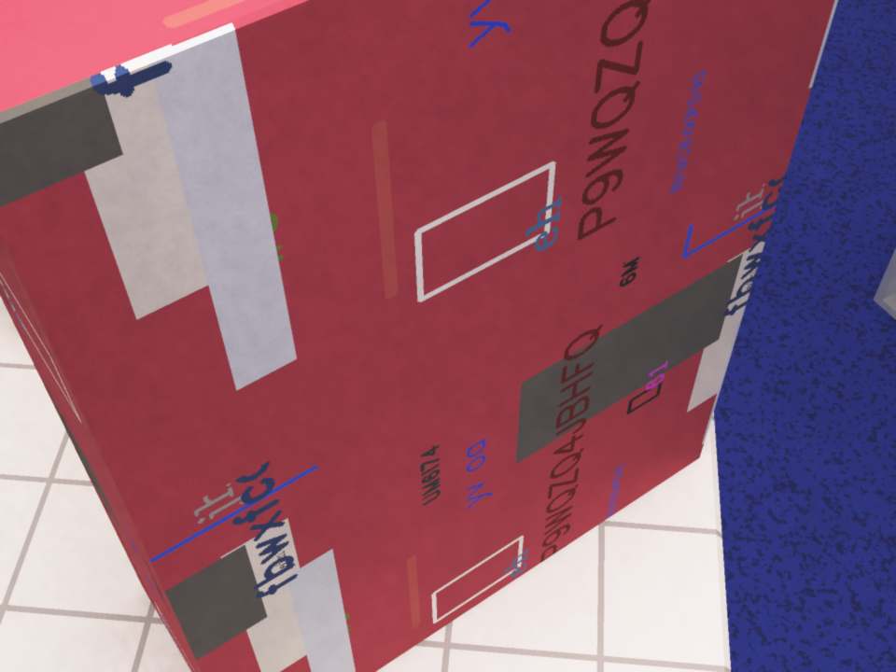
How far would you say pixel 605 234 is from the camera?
21.6cm

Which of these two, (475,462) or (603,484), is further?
(603,484)

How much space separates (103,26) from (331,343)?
2.72 inches

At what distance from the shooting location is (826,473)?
1.42m

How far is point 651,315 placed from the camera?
25.1cm

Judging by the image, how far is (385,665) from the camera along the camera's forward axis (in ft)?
0.97

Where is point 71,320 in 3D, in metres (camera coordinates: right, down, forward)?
(-0.050, -0.002, 0.149)

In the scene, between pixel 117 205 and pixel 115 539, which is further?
pixel 115 539

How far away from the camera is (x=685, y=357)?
0.28m

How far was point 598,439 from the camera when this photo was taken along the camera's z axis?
10.99 inches

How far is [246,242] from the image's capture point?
15.9 centimetres

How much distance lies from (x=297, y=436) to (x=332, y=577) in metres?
0.06

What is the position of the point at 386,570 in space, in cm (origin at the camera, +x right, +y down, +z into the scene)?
(-1.4, 5.4, 25.7)

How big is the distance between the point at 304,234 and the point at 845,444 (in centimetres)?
139.1

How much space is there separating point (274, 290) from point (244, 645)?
10.2 centimetres

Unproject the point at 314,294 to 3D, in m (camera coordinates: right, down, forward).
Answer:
(-0.021, -0.006, 0.176)

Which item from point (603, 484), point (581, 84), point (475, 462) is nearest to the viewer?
point (581, 84)

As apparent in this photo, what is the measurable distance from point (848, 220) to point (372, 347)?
1.63 m

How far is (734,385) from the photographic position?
1.50 meters

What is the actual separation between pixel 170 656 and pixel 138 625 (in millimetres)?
13

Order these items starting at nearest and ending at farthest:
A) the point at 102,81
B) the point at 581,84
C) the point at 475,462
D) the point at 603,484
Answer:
the point at 102,81
the point at 581,84
the point at 475,462
the point at 603,484

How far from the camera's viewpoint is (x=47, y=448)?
338 millimetres
